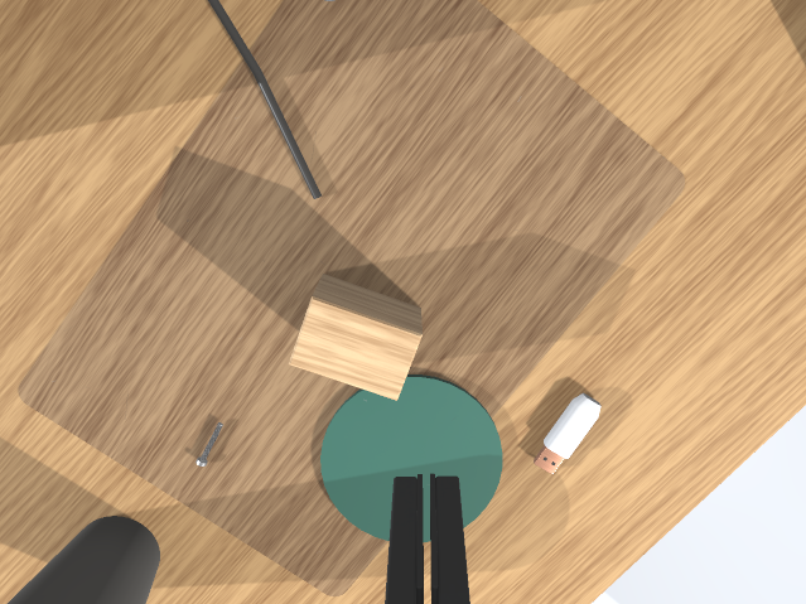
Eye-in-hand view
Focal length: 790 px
depth of the bolt Roughly 41.3 cm from the viewpoint.
Looking down the gripper's axis, how far ahead of the tips is the coaster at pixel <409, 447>? 27.3 cm forward.
Tell me the end-effector-frame translation to the spot at pixel <627, 163>. 10.0 cm right, 2.1 cm up and 28.4 cm forward in the hand's frame.
What is the Euclidean distance from the gripper fingertips to the USB stick? 30.3 cm in a straight line.
In image terms, is the bolt left of the end effector? (yes/no) yes
how far r the fingers from the block seen at <358, 337> Distance is 23.8 cm.
